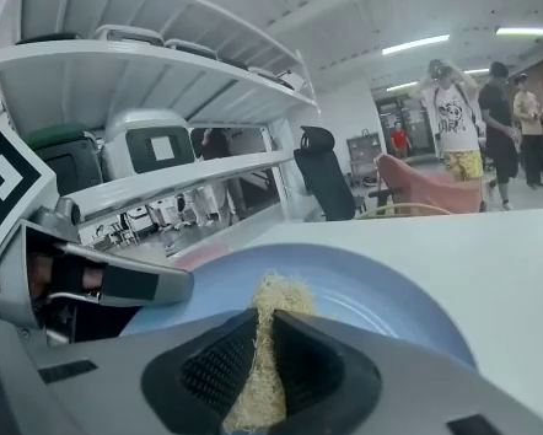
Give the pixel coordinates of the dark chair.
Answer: [318, 175]
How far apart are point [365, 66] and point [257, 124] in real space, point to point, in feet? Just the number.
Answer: 12
